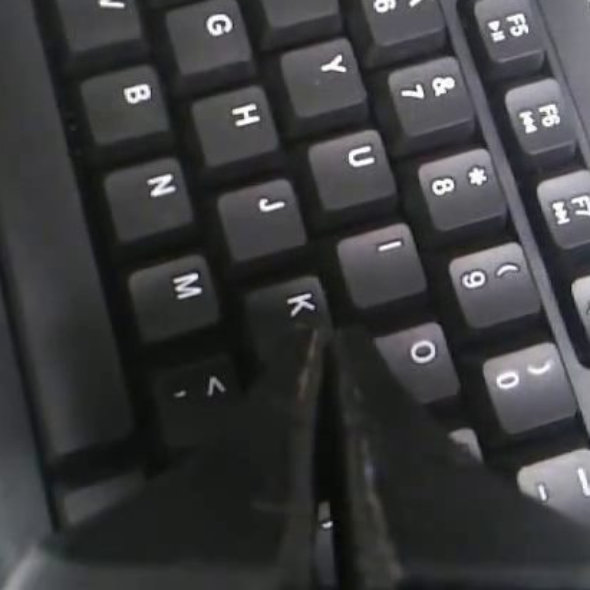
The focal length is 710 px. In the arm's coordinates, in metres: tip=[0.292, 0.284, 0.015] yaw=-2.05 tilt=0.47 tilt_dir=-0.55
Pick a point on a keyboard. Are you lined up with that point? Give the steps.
Keyboard: at (234, 116)
Going straight down, the gripper lands at: (323, 407)
Gap right in the picture: about -0.017 m
Gap up in the picture: about 0.054 m
Picture right, in the arm's axes = (cos(yaw), sin(yaw)) = (cos(-2.05), sin(-2.05)) = (-0.461, -0.887)
Picture up, in the arm's axes = (-sin(yaw), cos(yaw)) = (0.887, -0.461)
Move = gap right * picture right + gap up * picture up = -0.017 * (-0.461, -0.887) + 0.054 * (0.887, -0.461) = (0.056, -0.010) m
New position = tip + move = (0.292, 0.284) + (0.056, -0.010) = (0.348, 0.274) m
Distance to move = sqrt(0.056^2 + (-0.010)^2) = 0.057 m
Lined up (within 0.02 m)? 0.057 >= 0.02, so no
